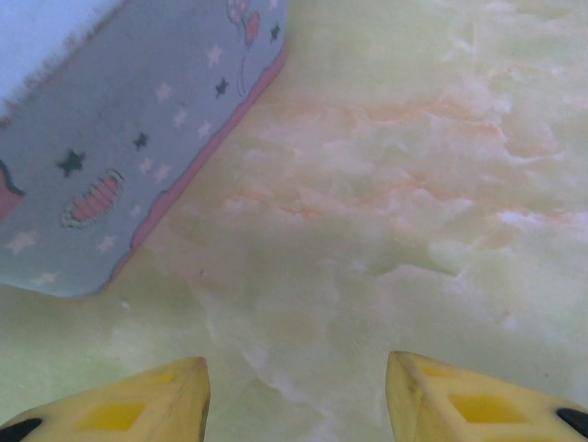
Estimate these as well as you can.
**What is the depth value of the spot at pixel (351, 70) (mm)? Digits only.**
153

**What is the depth value of the spot at pixel (34, 318) (mm)? Digits only.**
122

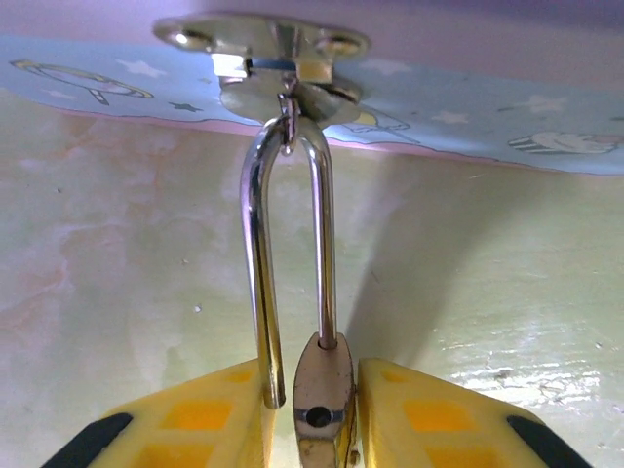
**What is the depth value of the spot at pixel (519, 275) (mm)? Digits only.**
100

**What is the depth value of the spot at pixel (111, 324) (mm)? Digits only.**
113

